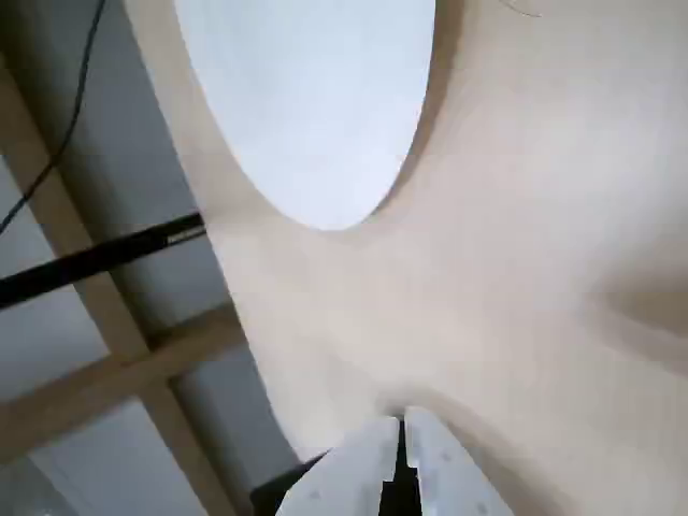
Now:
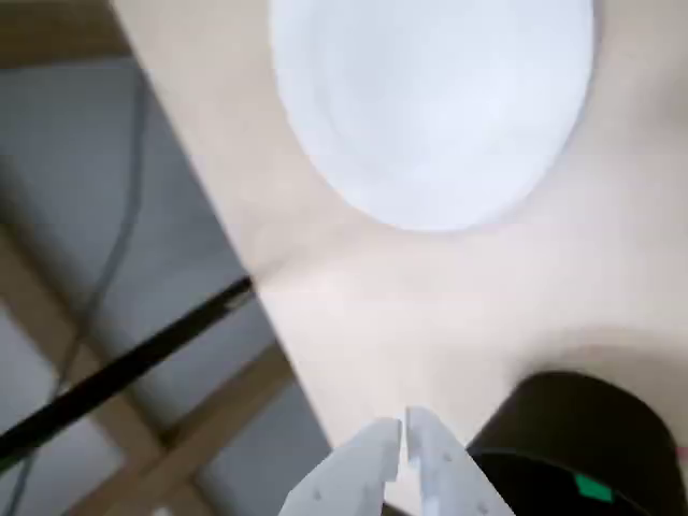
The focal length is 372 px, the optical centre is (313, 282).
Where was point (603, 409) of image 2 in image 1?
out of view
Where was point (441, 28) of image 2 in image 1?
out of view
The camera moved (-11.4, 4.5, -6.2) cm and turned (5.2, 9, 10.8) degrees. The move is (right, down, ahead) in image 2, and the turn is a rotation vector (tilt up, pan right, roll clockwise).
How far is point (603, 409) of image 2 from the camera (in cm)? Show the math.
In image 1: out of view, so can't triangulate
Estimated depth ≈ 19.9 cm
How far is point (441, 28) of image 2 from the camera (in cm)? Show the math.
In image 1: out of view, so can't triangulate
Estimated depth ≈ 17.9 cm
